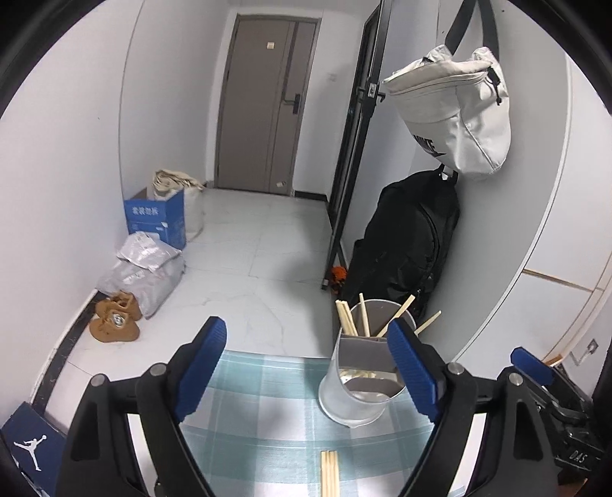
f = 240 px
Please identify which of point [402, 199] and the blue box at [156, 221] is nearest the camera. Point [402, 199].
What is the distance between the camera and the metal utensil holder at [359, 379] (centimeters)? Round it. 26 centimeters.
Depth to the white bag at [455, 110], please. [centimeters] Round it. 24 centimeters.
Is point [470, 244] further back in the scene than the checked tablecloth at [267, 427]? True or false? True.
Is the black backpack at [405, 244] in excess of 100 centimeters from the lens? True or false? False.
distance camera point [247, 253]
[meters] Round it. 1.40 meters.
